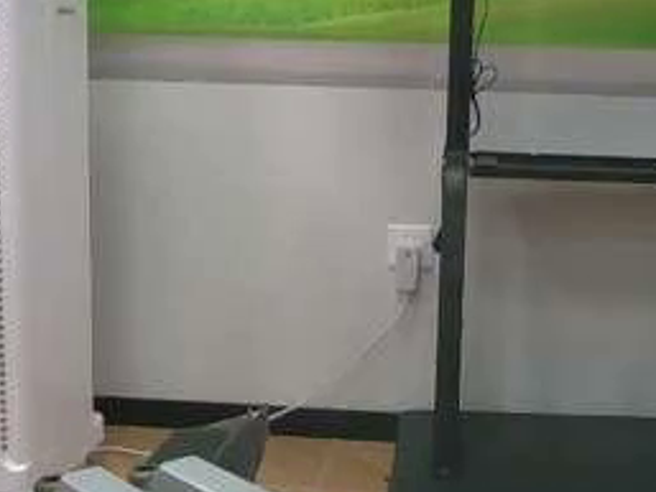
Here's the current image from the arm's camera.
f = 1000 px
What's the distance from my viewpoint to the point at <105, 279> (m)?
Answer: 2.048
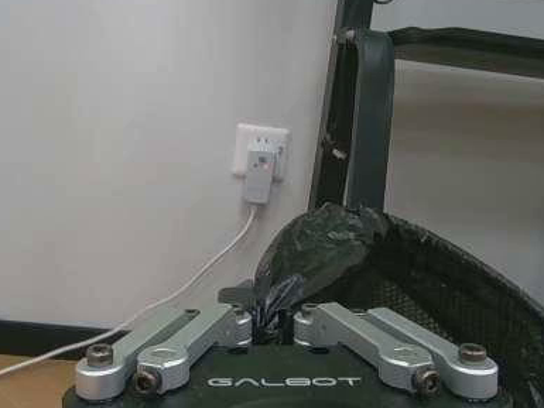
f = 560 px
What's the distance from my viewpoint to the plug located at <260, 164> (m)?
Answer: 0.886
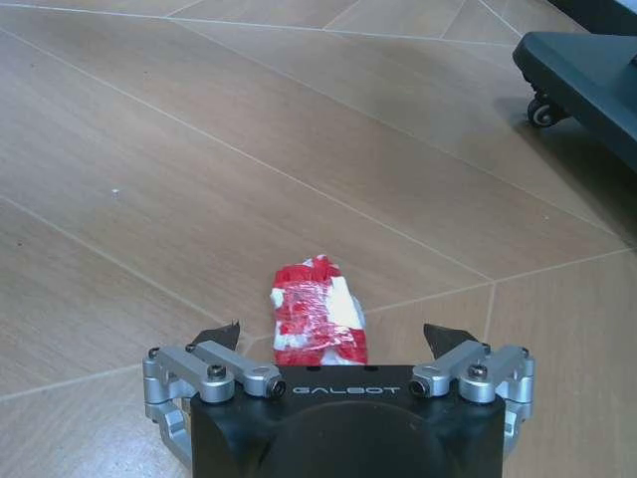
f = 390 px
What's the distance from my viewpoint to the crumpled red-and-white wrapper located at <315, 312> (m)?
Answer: 0.213
